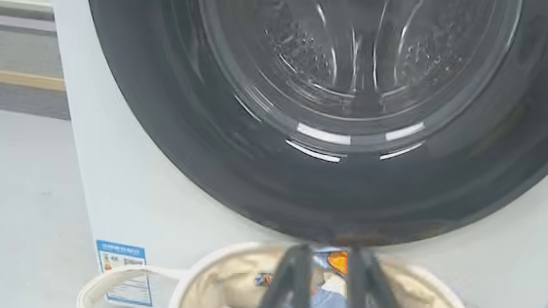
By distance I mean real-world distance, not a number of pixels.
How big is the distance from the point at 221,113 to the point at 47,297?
0.494m

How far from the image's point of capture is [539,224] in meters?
0.514

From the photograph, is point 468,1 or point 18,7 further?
point 18,7

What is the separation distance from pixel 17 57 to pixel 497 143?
1.386 metres

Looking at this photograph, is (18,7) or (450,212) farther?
(18,7)

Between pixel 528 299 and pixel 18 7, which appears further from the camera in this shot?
pixel 18 7

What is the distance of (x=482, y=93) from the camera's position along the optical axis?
452 millimetres

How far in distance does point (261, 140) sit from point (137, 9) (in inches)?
6.71

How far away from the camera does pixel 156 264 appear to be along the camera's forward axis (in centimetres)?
67.9

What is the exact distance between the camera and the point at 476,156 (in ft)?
1.521

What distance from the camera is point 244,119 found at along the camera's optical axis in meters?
0.528

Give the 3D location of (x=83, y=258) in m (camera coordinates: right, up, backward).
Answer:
(-0.336, -0.190, -0.892)

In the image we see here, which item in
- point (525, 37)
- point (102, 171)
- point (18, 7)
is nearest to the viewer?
point (525, 37)

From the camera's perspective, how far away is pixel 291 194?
52.7cm

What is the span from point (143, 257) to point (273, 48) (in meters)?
0.348

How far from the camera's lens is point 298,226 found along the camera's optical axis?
53.8 cm

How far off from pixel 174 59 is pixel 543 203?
423mm

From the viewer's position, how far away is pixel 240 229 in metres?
0.615

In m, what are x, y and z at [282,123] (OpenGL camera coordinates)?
(0.010, 0.031, -0.531)

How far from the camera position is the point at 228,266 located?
0.572 metres

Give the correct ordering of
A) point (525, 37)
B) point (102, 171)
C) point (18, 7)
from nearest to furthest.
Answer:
point (525, 37), point (102, 171), point (18, 7)

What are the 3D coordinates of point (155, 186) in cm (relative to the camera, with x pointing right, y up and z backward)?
(-14.3, -4.3, -61.4)

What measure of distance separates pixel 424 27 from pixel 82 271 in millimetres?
699
